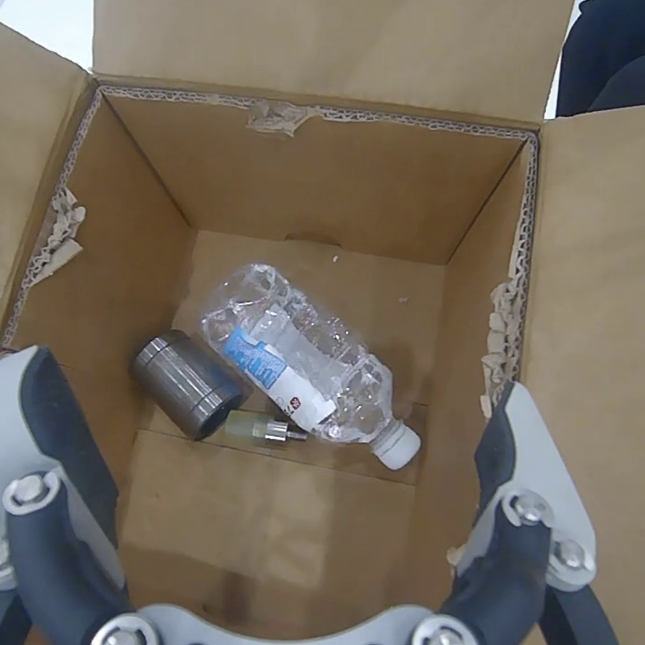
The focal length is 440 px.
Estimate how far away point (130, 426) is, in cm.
33.1
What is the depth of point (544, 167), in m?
0.19
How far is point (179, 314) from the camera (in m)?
0.36
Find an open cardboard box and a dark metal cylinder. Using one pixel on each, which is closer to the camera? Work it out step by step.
Open cardboard box: at (326, 1), depth ~ 19.3 cm
Dark metal cylinder: at (189, 392), depth ~ 30.5 cm
Comparison: 19.3 < 30.5
Answer: open cardboard box
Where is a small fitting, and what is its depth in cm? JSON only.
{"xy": [265, 430], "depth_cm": 32.6}
